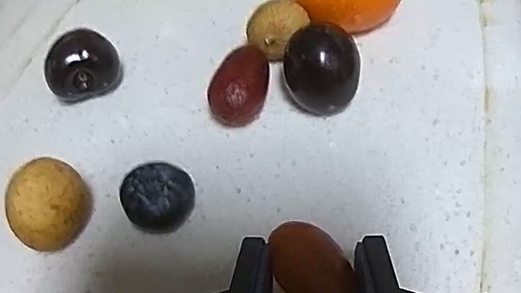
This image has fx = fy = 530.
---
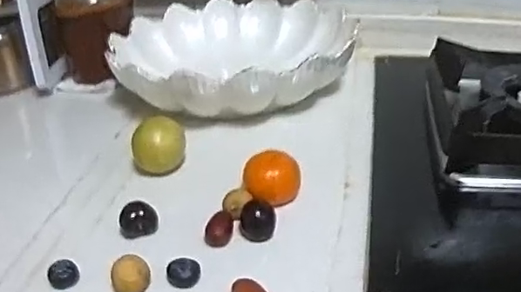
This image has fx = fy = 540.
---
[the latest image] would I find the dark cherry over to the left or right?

Left.

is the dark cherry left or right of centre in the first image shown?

Left.

